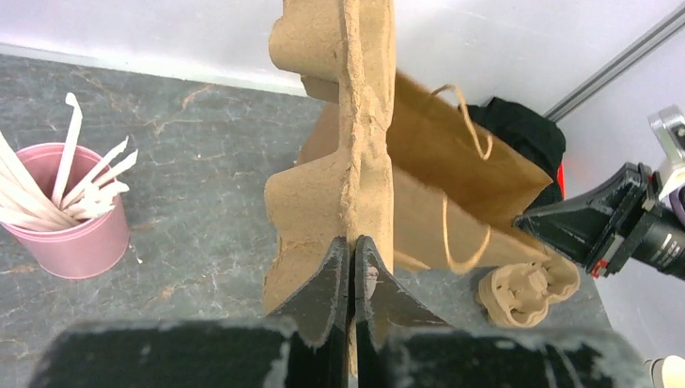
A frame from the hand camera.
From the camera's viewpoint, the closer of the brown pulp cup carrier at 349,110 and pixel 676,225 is the brown pulp cup carrier at 349,110.
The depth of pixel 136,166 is 61.3 cm.
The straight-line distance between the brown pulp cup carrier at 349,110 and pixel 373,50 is 3.5 cm.
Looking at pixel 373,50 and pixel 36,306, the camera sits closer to pixel 373,50.
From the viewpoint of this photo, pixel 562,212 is 39.1 cm away.
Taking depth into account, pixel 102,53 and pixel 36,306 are 40.3 cm apart.
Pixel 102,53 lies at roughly 66.9 cm from the camera.
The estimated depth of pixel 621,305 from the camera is 82.2 cm.
